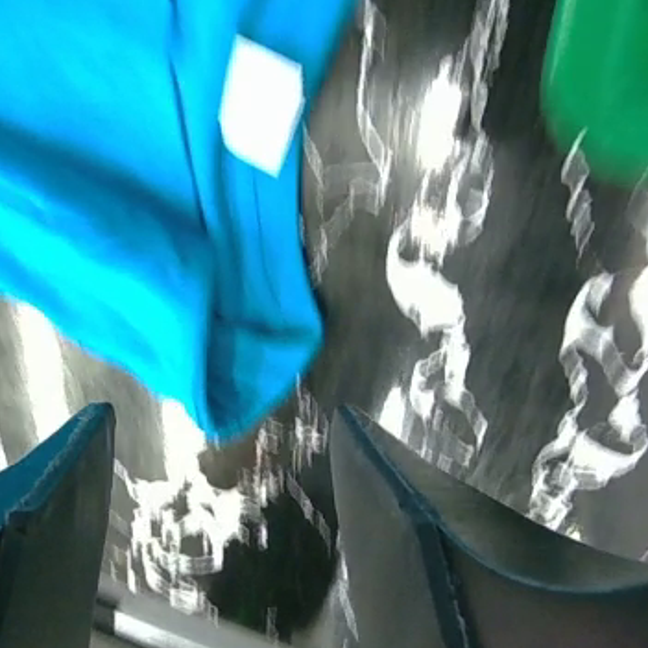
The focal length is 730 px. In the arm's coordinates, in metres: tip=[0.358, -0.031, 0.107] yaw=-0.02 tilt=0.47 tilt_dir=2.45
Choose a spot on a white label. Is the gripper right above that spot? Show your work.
White label: pixel (261, 109)
Going straight down, the gripper lands at: (338, 224)
Error right in the picture ≈ -0.023 m
Error up in the picture ≈ 0.036 m
Picture right, in the arm's axes = (cos(yaw), sin(yaw)) = (cos(-0.02), sin(-0.02)) = (1.000, -0.020)
Picture up, in the arm's axes = (-sin(yaw), cos(yaw)) = (0.020, 1.000)
Move = error right * picture right + error up * picture up = -0.023 * (1.000, -0.020) + 0.036 * (0.020, 1.000) = (-0.022, 0.036) m
Target = tip + move = (0.358, -0.031) + (-0.022, 0.036) = (0.336, 0.005) m
Length of the move = sqrt((-0.022)^2 + 0.036^2) = 0.042 m
Lined up (within 0.02 m)? 0.042 >= 0.02, so no
